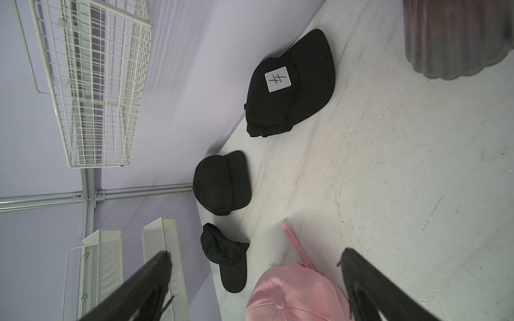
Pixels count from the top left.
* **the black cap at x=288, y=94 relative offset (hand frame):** 72 mm right, then 27 mm up, then 350 mm forward
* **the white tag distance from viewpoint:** 405 mm
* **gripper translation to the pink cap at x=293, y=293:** 69 mm right, then 258 mm down, then 124 mm forward
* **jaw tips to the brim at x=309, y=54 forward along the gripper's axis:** 367 mm
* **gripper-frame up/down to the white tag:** 57 mm up
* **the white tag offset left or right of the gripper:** 50 mm right
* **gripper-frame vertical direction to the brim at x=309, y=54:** up
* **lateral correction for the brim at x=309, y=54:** right
